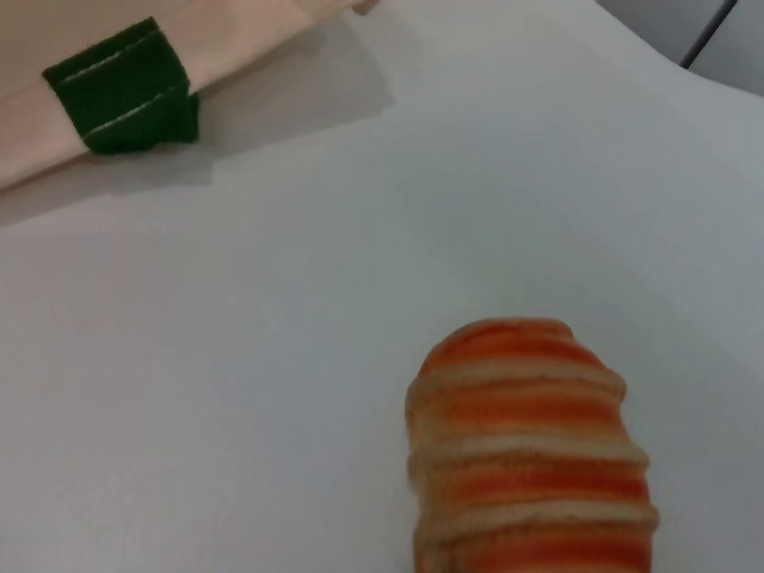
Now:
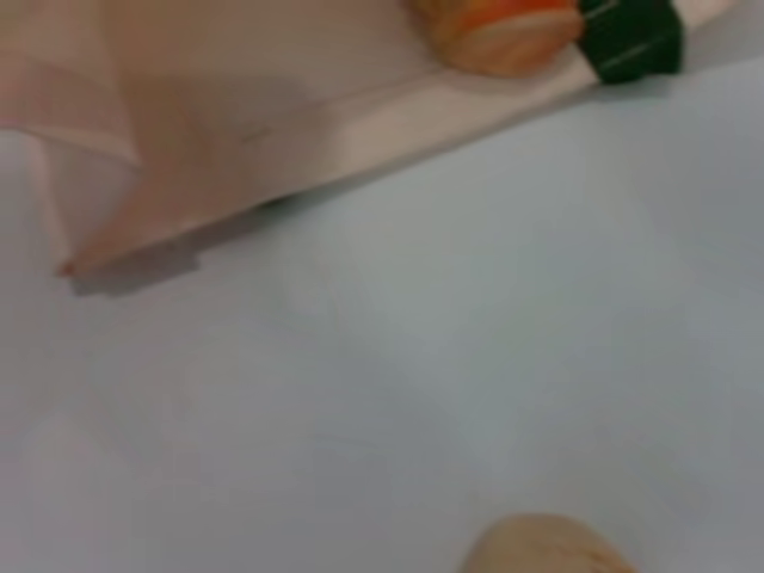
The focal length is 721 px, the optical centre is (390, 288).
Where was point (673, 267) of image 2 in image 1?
[324, 311]
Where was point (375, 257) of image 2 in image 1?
out of view
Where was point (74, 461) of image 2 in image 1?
out of view
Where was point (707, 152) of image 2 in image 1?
[364, 177]
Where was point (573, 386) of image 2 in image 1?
[186, 478]
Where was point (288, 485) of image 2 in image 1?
out of view
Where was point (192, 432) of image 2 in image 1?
out of view
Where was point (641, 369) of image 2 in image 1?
[280, 442]
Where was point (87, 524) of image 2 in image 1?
out of view
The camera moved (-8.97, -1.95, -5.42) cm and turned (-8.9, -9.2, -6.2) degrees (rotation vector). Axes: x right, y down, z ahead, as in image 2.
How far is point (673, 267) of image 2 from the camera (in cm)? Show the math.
Match in image 1: (324, 311)
Lens distortion: small
Without the rotation = (324, 311) rotated by (8.9, 9.2, 6.2) degrees = (444, 198)
Disparity in x = 444 - 673 = -229 px
Pixels from centre = 444 - 390 = 54 px
Depth = (focal length × move right - pixels from centre × move ahead) / disparity = (721 × (-8.97) - 54 × (-5.42)) / (-229) = (-6467.37 - (-292.68)) / (-229) = -6174.69 / (-229) = 27.0 cm
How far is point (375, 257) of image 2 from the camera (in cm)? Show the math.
Match in image 1: out of view, so can't triangulate
Depth by eye ≈ 26.7 cm
